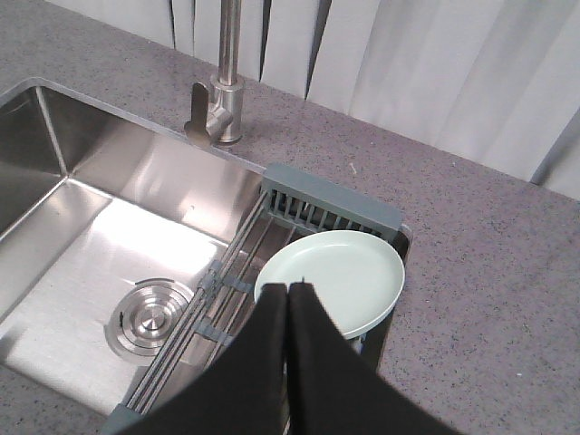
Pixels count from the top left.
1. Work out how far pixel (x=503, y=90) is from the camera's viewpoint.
Somewhere near 59.5 cm.
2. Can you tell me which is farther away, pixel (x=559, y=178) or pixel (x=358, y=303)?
That would be pixel (x=559, y=178).
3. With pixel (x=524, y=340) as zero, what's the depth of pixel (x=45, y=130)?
Roughly 21.5 cm.
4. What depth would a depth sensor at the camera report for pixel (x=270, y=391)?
I'd estimate 6.9 cm.
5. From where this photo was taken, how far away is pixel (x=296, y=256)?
Around 60.6 cm.
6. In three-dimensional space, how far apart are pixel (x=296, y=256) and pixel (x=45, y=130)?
About 45.1 cm, straight-line.
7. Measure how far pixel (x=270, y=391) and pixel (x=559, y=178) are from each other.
Roughly 69.8 cm.
